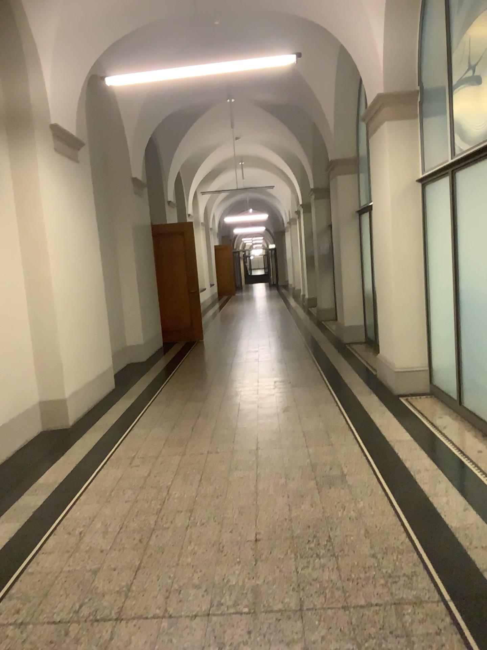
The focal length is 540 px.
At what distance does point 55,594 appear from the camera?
2.57 meters

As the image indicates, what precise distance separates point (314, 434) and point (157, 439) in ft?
4.50

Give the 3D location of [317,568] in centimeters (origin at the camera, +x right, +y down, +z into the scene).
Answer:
(35, 119, 262)

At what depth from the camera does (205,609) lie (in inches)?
94.1

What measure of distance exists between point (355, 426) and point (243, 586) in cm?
244

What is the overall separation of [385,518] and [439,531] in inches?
11.7

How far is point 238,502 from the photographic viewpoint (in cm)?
343

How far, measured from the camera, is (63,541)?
3.08 meters

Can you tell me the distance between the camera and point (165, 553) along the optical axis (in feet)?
9.43

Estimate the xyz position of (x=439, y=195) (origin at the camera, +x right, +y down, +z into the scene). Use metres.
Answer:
(1.74, -1.14, 4.86)

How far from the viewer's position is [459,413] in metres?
4.87

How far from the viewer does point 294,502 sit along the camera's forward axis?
11.0ft

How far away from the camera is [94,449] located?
183 inches

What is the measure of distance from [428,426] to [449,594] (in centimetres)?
235

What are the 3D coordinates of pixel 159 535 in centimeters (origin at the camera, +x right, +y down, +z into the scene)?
(-48, 120, 307)

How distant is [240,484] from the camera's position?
370 centimetres
